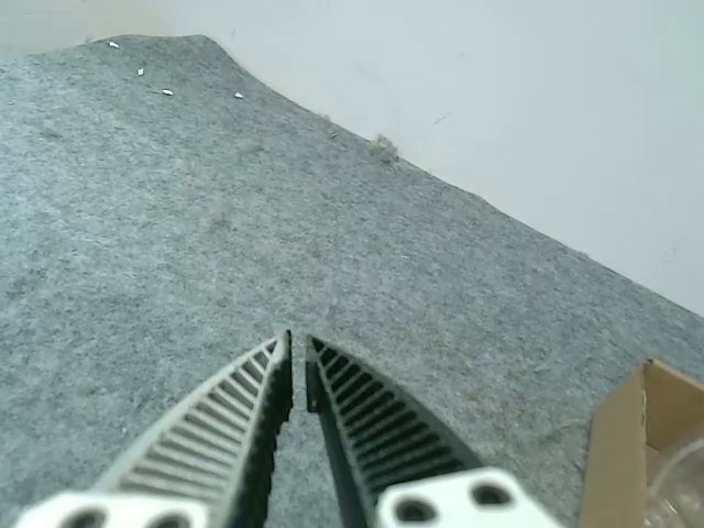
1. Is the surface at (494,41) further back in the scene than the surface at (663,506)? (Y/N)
Y.
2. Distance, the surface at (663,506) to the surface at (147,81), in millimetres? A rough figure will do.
411
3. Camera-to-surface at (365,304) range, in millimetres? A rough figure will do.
280
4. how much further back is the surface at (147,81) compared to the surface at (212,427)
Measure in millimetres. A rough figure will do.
276
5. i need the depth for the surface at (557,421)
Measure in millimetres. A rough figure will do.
267
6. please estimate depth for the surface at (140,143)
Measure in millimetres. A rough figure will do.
317
